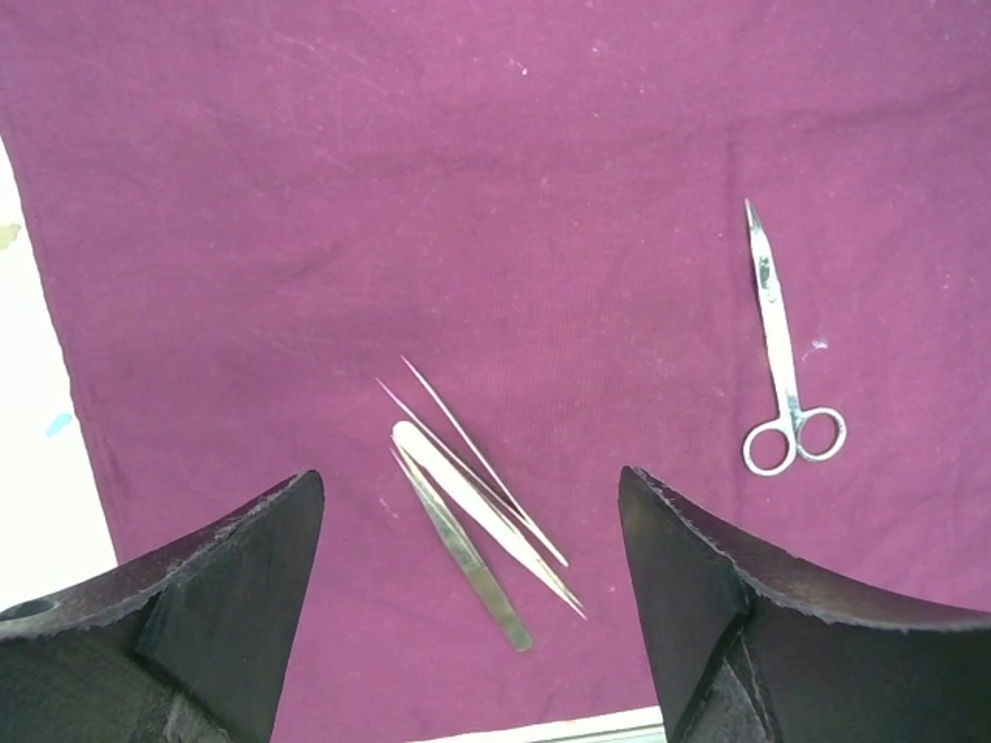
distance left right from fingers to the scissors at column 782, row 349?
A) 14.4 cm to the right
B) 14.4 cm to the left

A) 14.4 cm to the right

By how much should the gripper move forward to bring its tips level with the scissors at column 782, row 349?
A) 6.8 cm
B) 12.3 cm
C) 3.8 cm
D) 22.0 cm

B) 12.3 cm

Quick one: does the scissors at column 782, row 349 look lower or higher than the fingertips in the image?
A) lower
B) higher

B) higher

